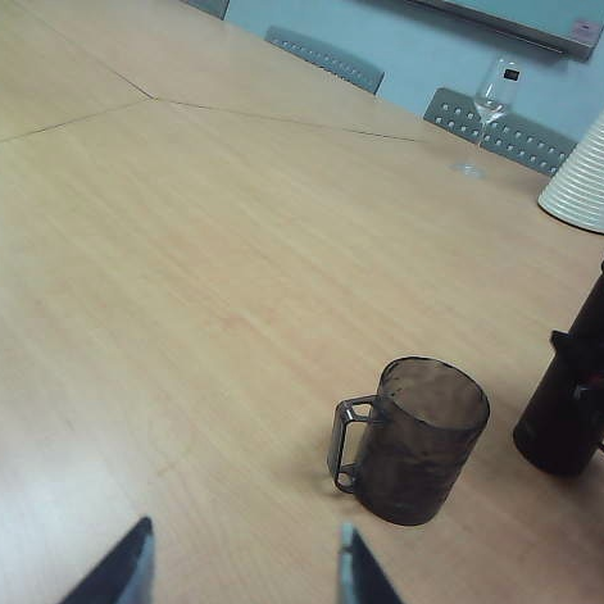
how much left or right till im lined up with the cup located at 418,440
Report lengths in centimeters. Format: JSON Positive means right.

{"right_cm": 8.9}

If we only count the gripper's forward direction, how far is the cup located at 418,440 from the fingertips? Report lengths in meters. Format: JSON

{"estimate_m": 0.143}

